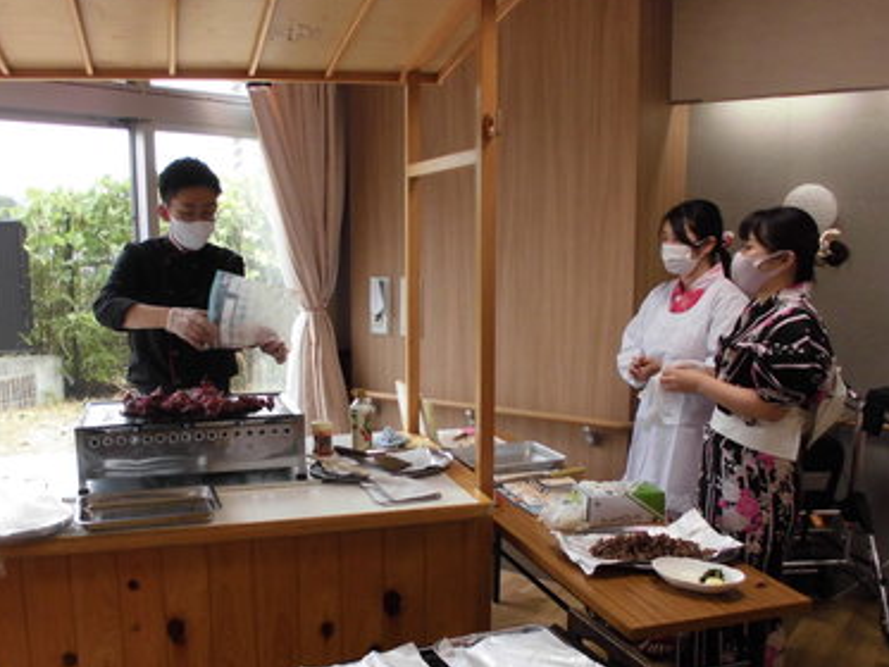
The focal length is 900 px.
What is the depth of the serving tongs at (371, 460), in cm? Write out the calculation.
Opposite edges: (333, 449), (408, 467)
Real size ≈ 25.6 cm
Size in the image = √((408 - 333)² + (467 - 449)²) = 77 px
Distance = focal length × real size / size in the image = 900 × 25.6 / 77 = 299.2 cm
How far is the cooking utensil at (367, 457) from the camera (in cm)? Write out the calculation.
Opposite edges: (333, 448), (409, 466)
Real size ≈ 25.8 cm
Size in the image = √((409 - 333)² + (466 - 448)²) = 78 px
Distance = focal length × real size / size in the image = 900 × 25.8 / 78 = 297.7 cm
